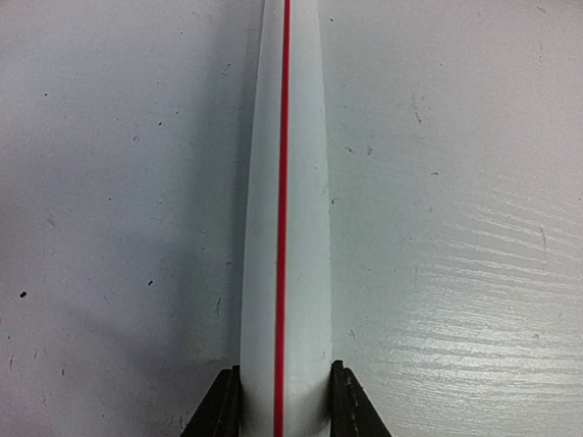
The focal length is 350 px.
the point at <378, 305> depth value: 11 centimeters
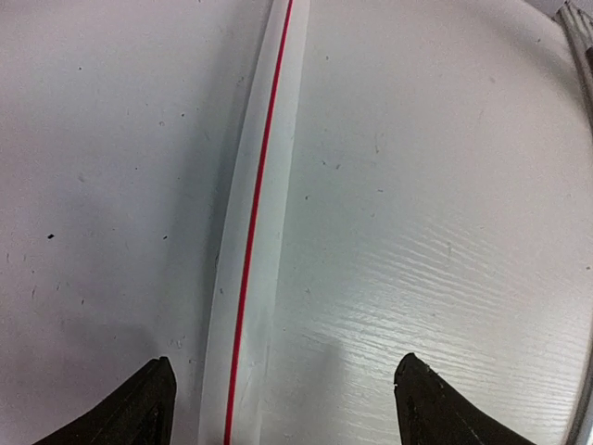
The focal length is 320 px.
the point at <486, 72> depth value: 20 centimeters
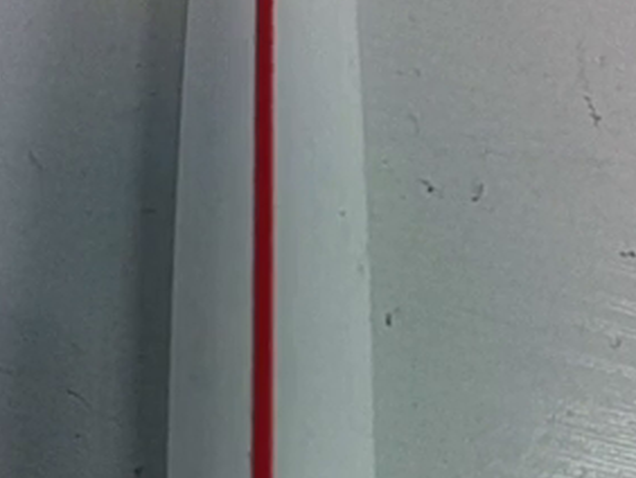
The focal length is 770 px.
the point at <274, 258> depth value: 11 centimeters
